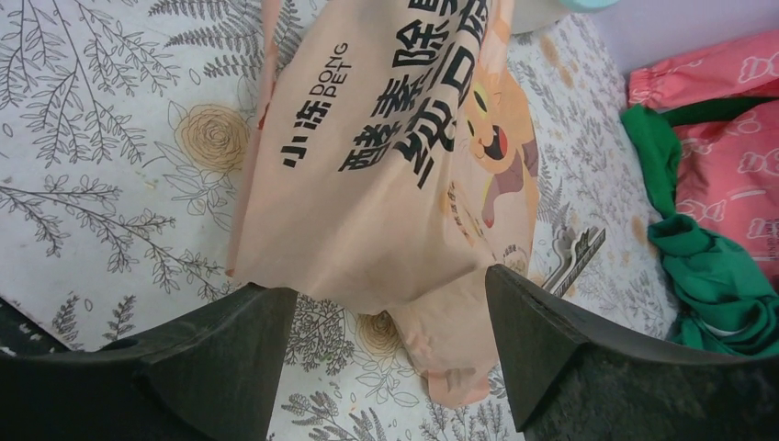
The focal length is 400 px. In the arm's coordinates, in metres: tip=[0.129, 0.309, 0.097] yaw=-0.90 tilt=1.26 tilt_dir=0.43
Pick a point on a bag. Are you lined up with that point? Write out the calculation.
Bag: at (388, 199)
Spot straight below the gripper: (391, 273)
Error right in the picture ≈ -0.020 m
Error up in the picture ≈ 0.017 m
Picture right, in the arm's axes = (cos(yaw), sin(yaw)) = (cos(-0.90), sin(-0.90)) = (0.622, -0.783)
Picture up, in the arm's axes = (-sin(yaw), cos(yaw)) = (0.783, 0.622)
Move = error right * picture right + error up * picture up = -0.020 * (0.622, -0.783) + 0.017 * (0.783, 0.622) = (0.001, 0.026) m
Target = tip + move = (0.129, 0.309) + (0.001, 0.026) = (0.130, 0.335) m
Distance to move = sqrt(0.001^2 + 0.026^2) = 0.026 m
Lined up (within 0.02 m)? 0.026 >= 0.02, so no
